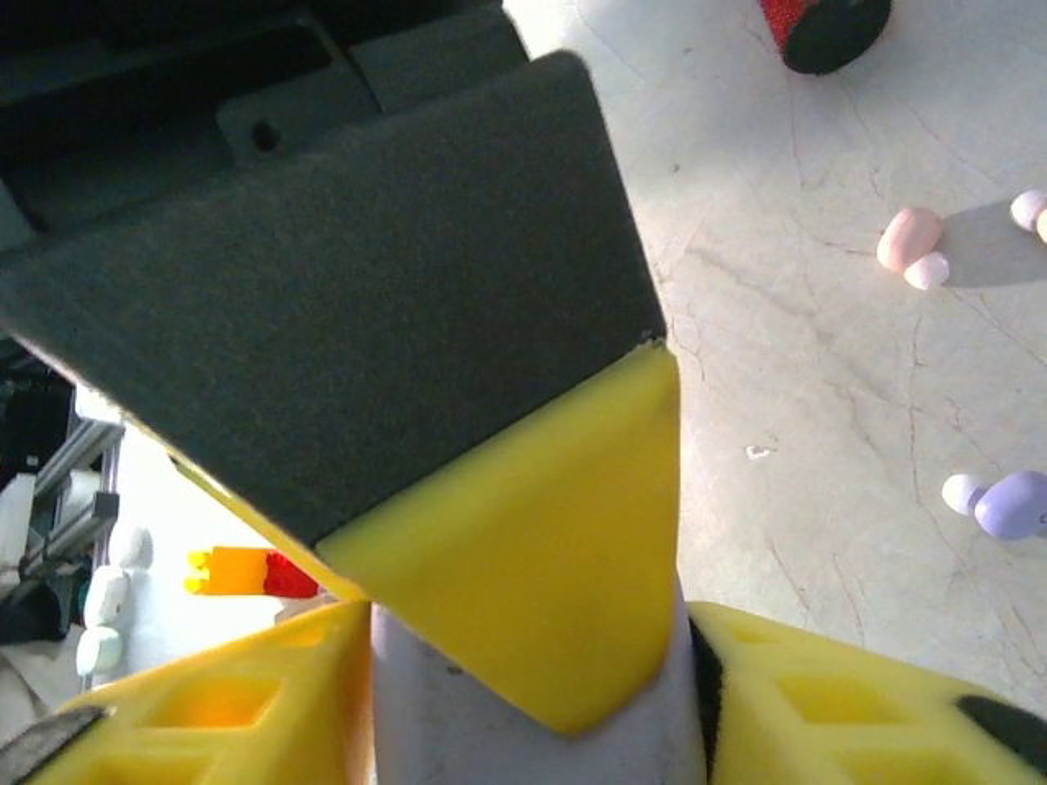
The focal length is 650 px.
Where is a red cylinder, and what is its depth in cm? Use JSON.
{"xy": [820, 33], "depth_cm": 23.1}
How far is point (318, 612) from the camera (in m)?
0.086
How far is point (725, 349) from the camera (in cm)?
25.8
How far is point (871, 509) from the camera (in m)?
0.210
